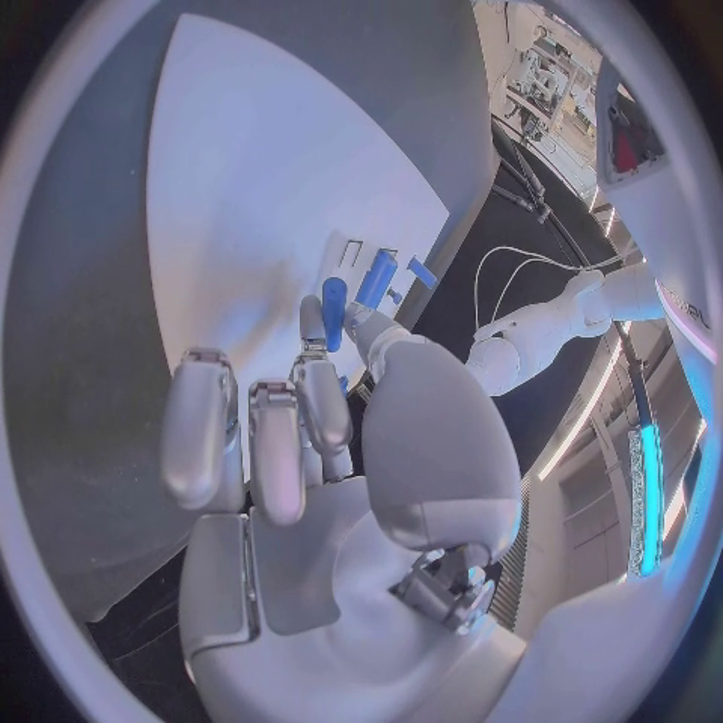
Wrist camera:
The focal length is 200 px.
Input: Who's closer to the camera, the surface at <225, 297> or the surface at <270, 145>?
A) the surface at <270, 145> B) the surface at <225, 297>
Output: A
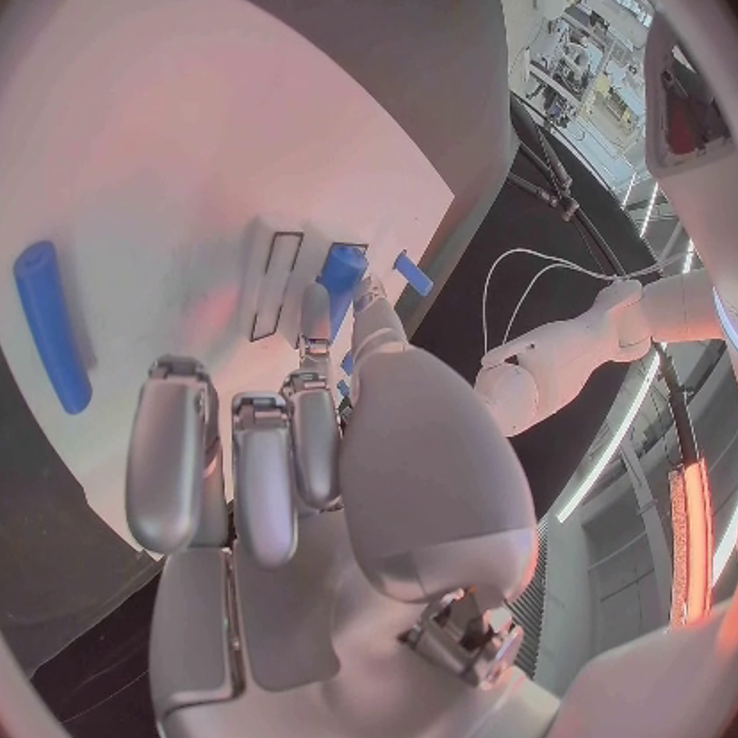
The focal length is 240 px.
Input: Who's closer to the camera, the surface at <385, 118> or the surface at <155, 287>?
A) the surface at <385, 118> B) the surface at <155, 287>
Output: B
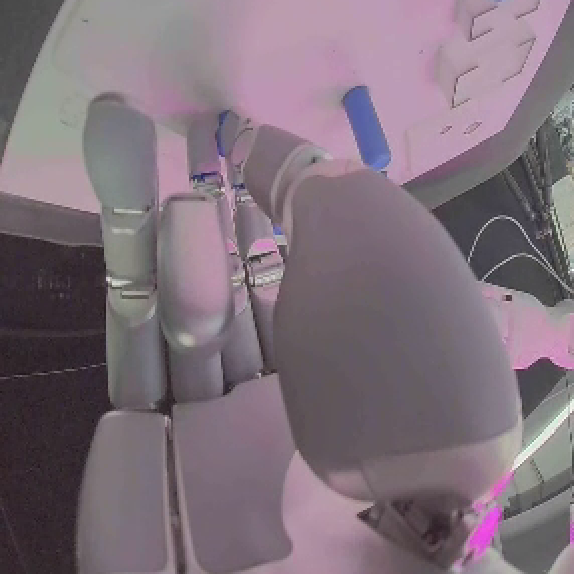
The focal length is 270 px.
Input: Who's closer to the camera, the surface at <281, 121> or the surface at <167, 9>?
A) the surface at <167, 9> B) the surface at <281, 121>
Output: A
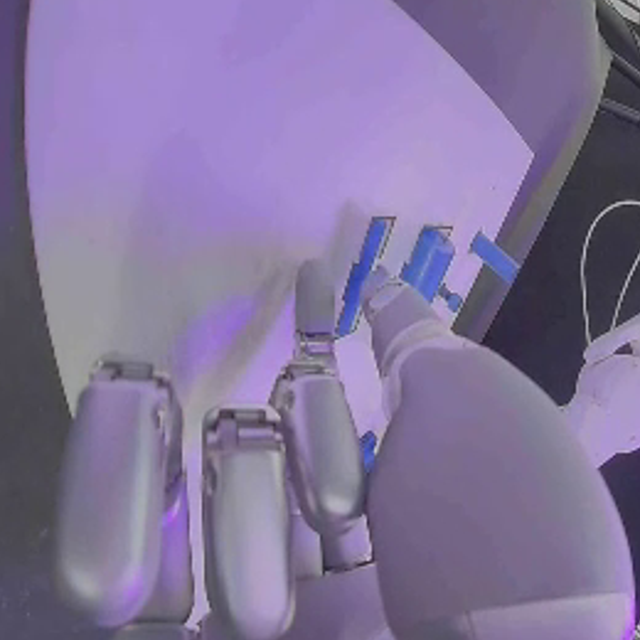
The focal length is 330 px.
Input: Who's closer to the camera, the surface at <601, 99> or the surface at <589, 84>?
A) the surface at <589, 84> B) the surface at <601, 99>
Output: A
